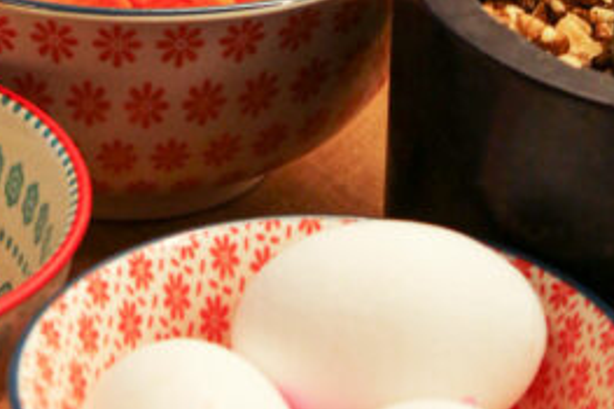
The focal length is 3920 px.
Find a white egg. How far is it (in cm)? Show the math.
Location: (388, 323)
Edges: (234, 323), (545, 321)
Size in pixels = √((545 - 234)² + (323 - 321)²) = 311 px
Physical size ≈ 5.8 cm
Distance from the camera = focal length · physical size / size in pixels = 3920 · 5.8 / 311 = 73.1 cm
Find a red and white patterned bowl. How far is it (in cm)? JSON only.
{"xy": [117, 61], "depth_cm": 80.1}
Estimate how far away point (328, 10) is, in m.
0.808
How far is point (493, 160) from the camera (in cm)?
75.7
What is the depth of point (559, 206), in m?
0.750
